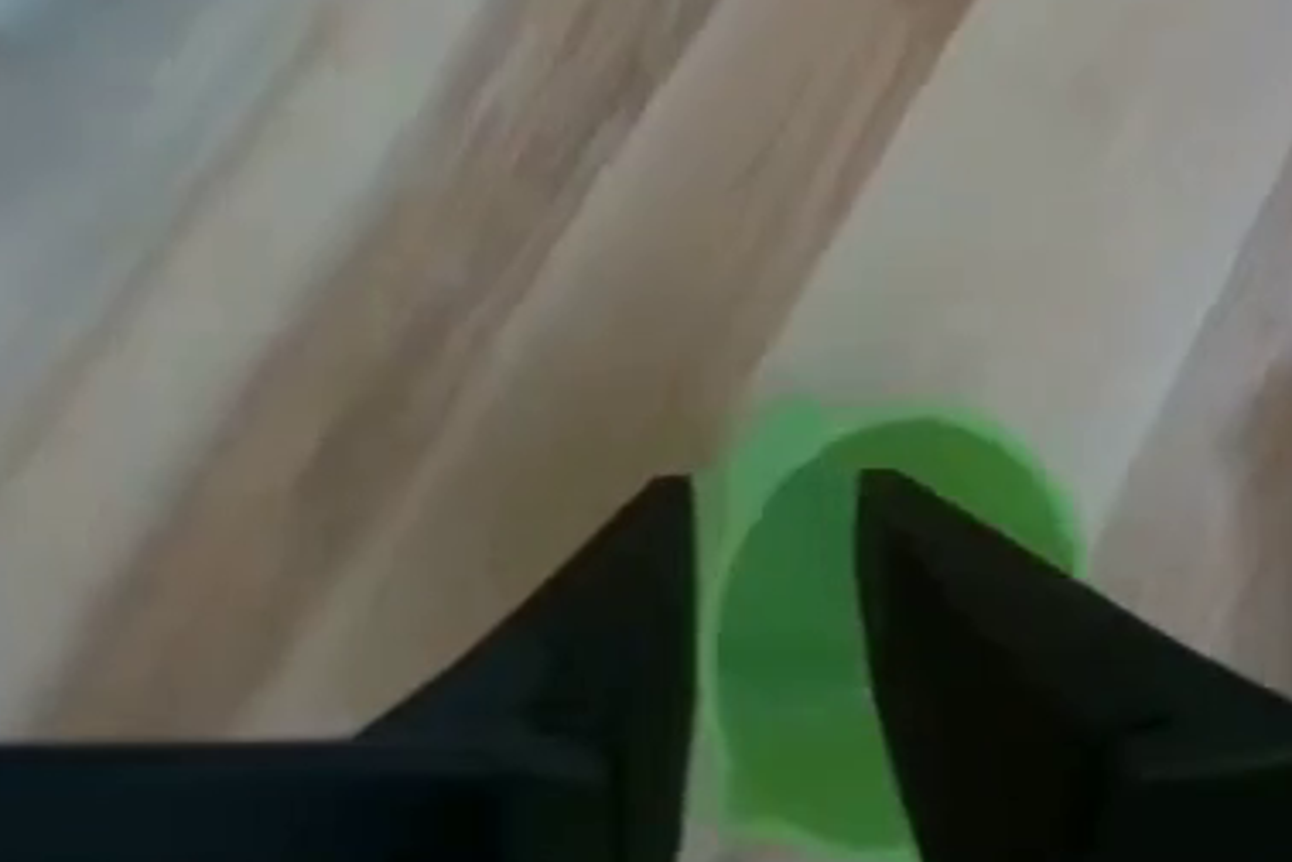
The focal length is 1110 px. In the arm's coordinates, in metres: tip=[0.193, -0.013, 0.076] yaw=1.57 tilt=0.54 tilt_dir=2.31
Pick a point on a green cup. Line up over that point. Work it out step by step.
Green cup: at (794, 761)
Spot straight below the gripper: (530, 445)
Error right in the image ≈ 0.040 m
Error up in the image ≈ -0.053 m
Image right, in the arm's axes = (cos(yaw), sin(yaw)) = (cos(1.57), sin(1.57)) = (0.001, 1.000)
Image up, in the arm's axes = (-sin(yaw), cos(yaw)) = (-1.000, 0.001)
Move = error right * image right + error up * image up = 0.040 * (0.001, 1.000) + (-0.053) * (-1.000, 0.001) = (0.053, 0.040) m
New position = tip + move = (0.193, -0.013) + (0.053, 0.040) = (0.246, 0.027) m
Length of the move = sqrt(0.053^2 + 0.040^2) = 0.066 m
Lined up already (within 0.02 m)? 0.066 >= 0.02, so no
